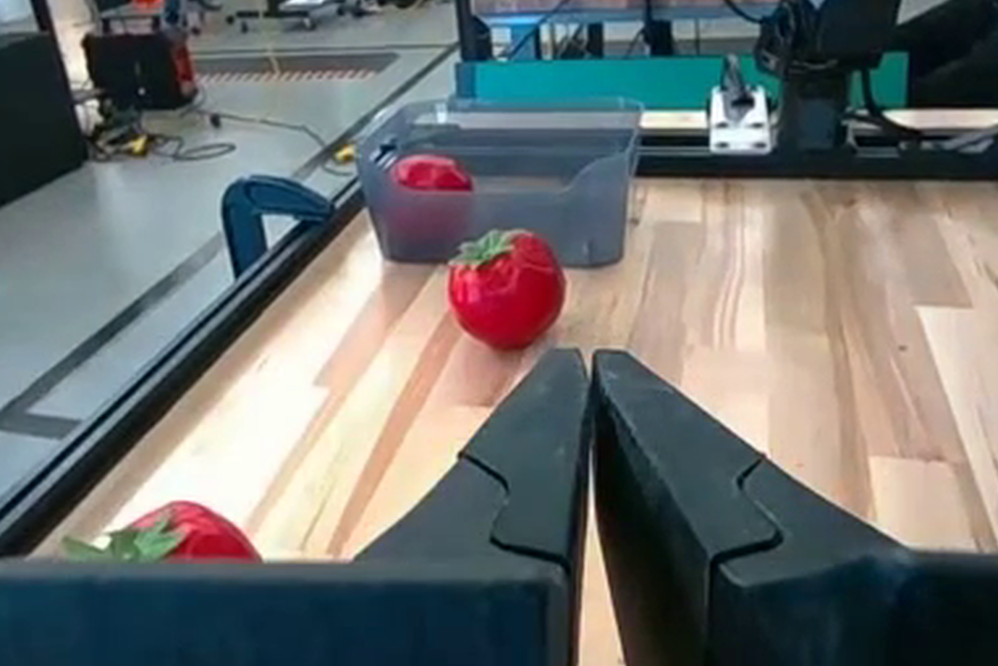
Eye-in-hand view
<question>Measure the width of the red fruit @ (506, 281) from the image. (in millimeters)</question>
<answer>62 mm.</answer>
